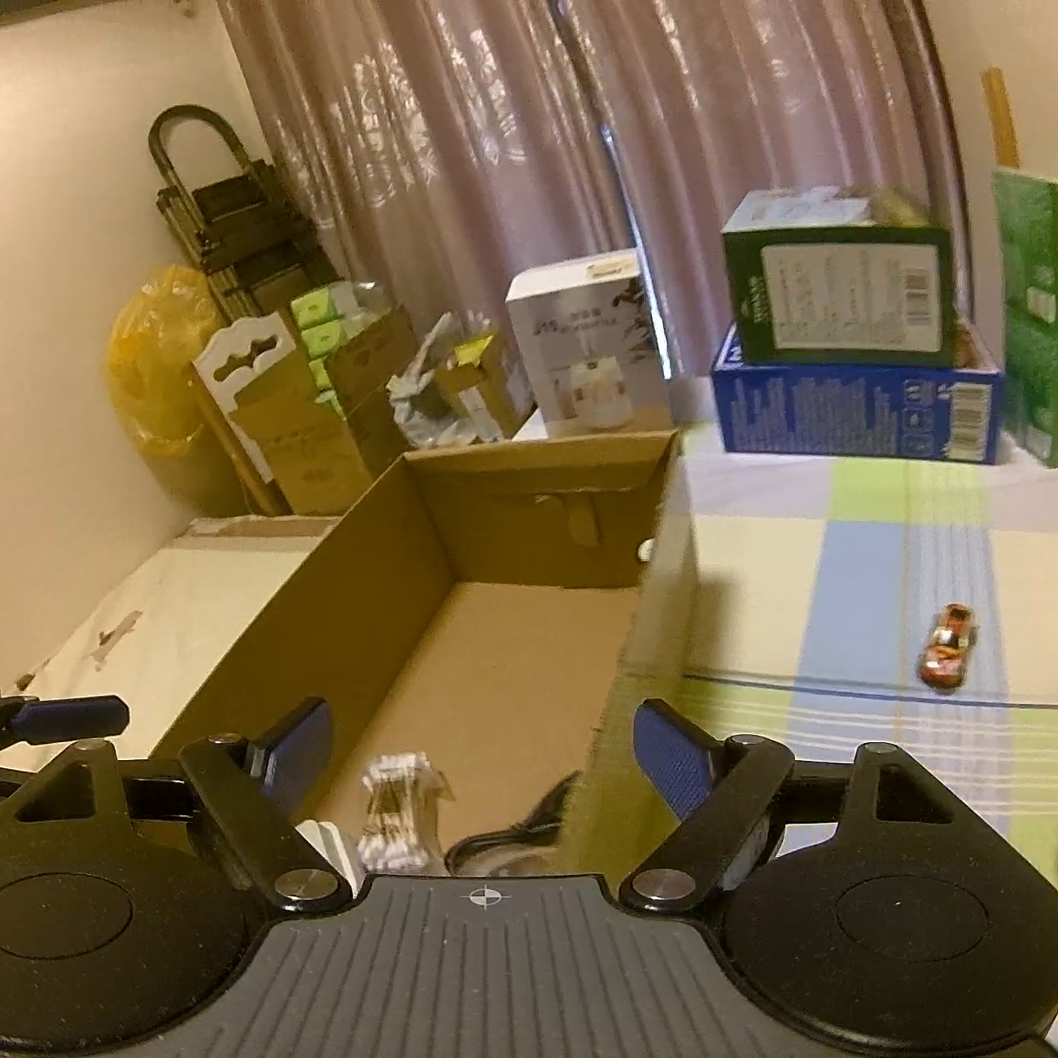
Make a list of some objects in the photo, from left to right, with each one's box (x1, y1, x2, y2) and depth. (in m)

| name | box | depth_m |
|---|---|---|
| yellow plastic bag | [106, 265, 223, 457] | 1.290 |
| open cardboard box | [154, 433, 689, 847] | 0.486 |
| pink curtain | [220, 0, 632, 329] | 1.400 |
| light green box | [290, 281, 361, 330] | 1.362 |
| light green box | [301, 320, 348, 360] | 1.405 |
| cotton swab bundle | [357, 752, 445, 875] | 0.319 |
| black cable | [444, 772, 579, 876] | 0.306 |
| white product box | [506, 251, 671, 436] | 0.554 |
| blue box | [711, 324, 1005, 464] | 0.466 |
| dark green box | [723, 187, 956, 368] | 0.398 |
| red toy car | [918, 603, 975, 691] | 0.286 |

